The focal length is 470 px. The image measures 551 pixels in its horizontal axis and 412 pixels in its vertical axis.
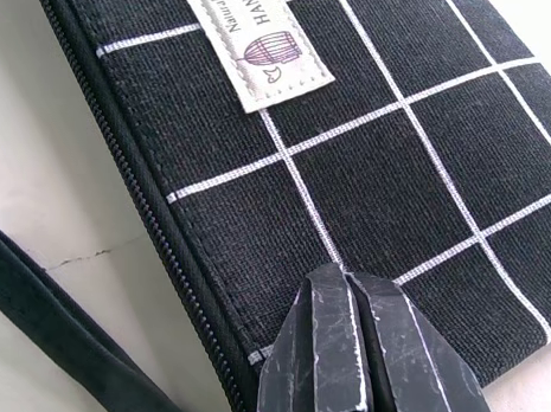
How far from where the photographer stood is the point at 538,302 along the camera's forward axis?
0.11 meters

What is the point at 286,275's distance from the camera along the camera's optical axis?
10.1 cm

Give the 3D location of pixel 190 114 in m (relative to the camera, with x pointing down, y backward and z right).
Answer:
(-0.021, -0.112, -0.020)

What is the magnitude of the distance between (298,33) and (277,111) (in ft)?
0.08

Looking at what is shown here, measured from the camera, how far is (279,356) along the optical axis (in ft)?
0.22

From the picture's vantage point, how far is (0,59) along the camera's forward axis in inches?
5.32

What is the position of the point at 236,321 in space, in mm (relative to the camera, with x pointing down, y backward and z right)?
(23, -94, -8)

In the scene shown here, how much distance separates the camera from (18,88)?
13.3 cm

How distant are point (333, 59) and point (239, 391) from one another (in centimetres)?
8.6

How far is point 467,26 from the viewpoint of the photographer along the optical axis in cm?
14.2

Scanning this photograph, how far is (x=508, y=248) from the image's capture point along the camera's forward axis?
4.48 inches

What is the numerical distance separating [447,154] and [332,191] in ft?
0.11

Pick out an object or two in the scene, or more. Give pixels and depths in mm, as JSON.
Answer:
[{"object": "black strap", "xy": [66, 332], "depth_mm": 106}]

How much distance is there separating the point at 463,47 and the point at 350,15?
3.6 cm

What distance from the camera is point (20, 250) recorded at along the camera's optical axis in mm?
113
